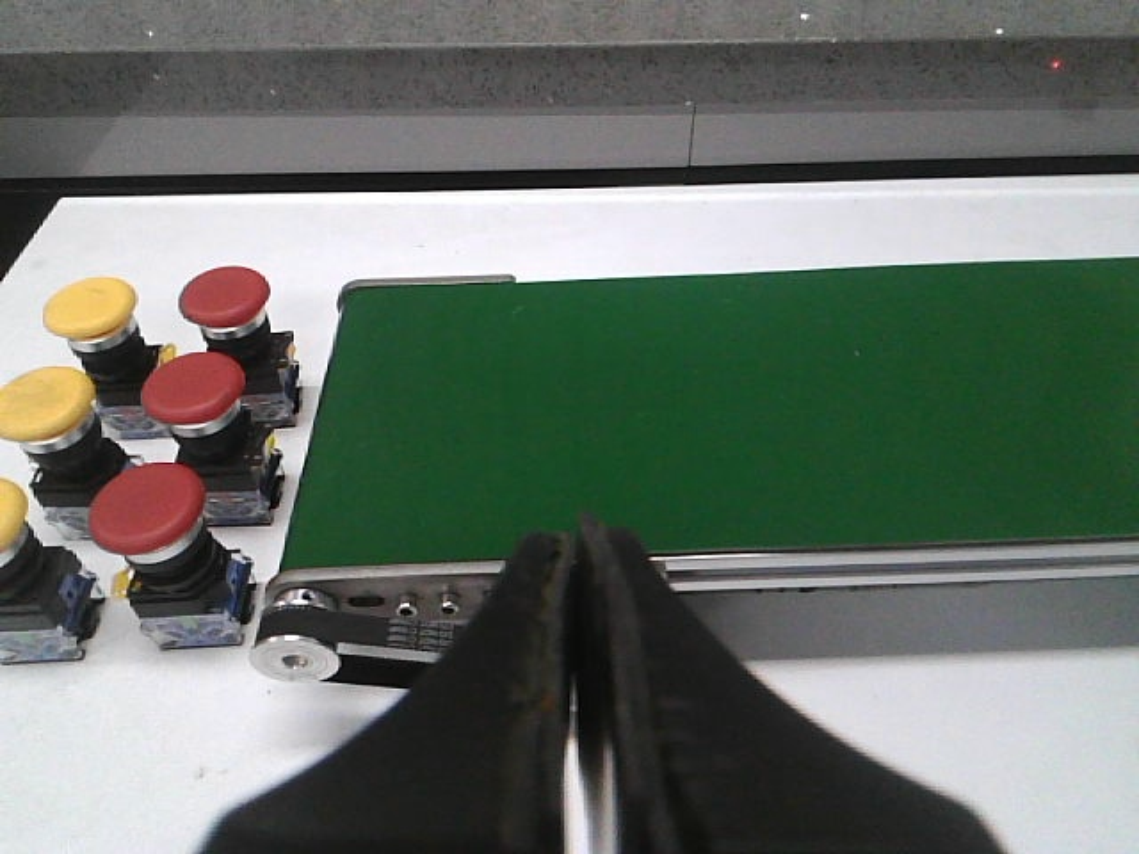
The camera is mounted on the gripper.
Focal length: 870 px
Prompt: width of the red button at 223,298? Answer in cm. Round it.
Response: 4 cm

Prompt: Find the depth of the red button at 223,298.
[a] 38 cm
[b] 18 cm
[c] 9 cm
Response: a

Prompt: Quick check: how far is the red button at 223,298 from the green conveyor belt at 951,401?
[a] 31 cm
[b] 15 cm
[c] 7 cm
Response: a

